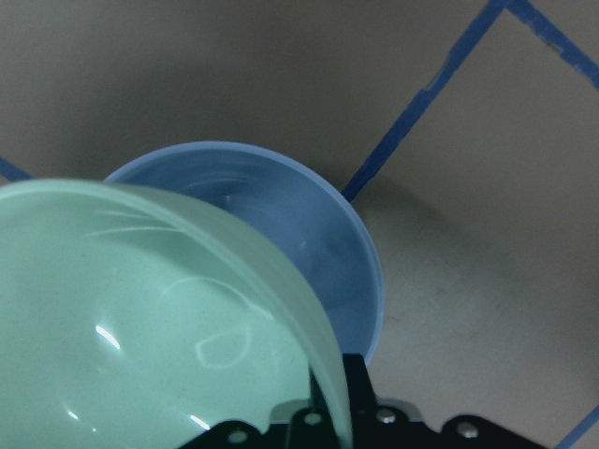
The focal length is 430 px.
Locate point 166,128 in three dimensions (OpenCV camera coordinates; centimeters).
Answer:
(-7.7, -5.6, 24.7)

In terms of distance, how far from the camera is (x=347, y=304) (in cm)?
22.5

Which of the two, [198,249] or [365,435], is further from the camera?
[198,249]

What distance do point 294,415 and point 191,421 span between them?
0.251 ft

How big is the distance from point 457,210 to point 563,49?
0.348 feet

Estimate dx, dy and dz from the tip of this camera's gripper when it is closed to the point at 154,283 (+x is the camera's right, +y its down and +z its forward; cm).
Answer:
(-6.9, -3.5, 0.7)

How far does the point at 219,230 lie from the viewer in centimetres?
14.8

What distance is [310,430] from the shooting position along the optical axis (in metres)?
0.108

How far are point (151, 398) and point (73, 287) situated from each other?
5.4cm

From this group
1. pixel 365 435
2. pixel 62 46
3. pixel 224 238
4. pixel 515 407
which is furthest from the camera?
pixel 515 407

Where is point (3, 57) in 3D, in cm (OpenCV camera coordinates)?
(-16.3, -9.2, 23.5)

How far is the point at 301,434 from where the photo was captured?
107 mm

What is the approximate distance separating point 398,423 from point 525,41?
22.3cm

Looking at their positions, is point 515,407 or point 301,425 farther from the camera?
point 515,407

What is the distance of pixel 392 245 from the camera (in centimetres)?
26.8

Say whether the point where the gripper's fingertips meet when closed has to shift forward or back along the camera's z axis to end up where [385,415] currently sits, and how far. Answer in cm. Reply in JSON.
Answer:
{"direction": "back", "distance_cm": 4.7}

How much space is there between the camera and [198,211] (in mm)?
152

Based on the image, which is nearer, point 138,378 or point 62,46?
point 138,378

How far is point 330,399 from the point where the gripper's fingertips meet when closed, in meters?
0.043

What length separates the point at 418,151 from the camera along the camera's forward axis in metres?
0.253

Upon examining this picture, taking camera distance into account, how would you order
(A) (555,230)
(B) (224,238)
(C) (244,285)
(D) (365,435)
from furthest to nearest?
(A) (555,230)
(C) (244,285)
(B) (224,238)
(D) (365,435)

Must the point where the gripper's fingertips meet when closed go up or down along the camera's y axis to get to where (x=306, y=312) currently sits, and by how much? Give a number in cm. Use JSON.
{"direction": "up", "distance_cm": 2.8}

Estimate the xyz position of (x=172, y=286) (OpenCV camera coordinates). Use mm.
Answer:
(-50, 23, 168)

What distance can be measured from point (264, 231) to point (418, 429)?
0.157 m

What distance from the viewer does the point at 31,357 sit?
0.516 ft

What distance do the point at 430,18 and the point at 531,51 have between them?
0.198ft

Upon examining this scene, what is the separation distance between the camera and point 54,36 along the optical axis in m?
0.234
